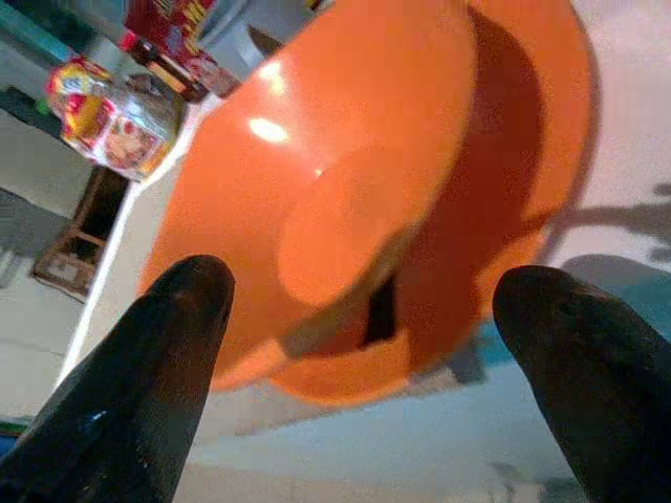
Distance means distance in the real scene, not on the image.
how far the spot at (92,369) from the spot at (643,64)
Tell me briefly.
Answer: 6.8 in
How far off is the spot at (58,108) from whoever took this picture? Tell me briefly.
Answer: Around 20.0 in.
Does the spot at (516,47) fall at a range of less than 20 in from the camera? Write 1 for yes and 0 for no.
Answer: 1
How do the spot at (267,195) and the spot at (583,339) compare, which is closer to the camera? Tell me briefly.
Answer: Going with the spot at (583,339).
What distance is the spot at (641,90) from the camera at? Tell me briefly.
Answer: Roughly 5.3 in.
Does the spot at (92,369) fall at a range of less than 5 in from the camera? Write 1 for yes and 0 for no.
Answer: 1
